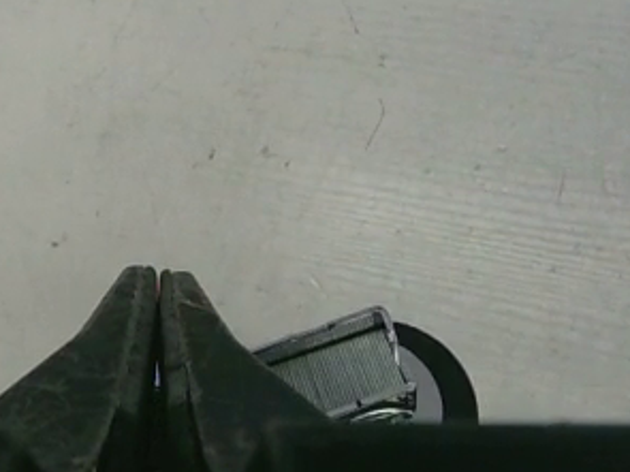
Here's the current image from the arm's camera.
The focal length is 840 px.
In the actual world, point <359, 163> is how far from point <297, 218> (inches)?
around 1.2 in
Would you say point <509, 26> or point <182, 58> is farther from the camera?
point <182, 58>
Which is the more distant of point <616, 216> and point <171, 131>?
point <171, 131>
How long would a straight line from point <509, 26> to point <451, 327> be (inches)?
around 4.2 in
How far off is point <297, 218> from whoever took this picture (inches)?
around 12.8 in
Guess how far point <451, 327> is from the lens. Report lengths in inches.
around 11.8 in
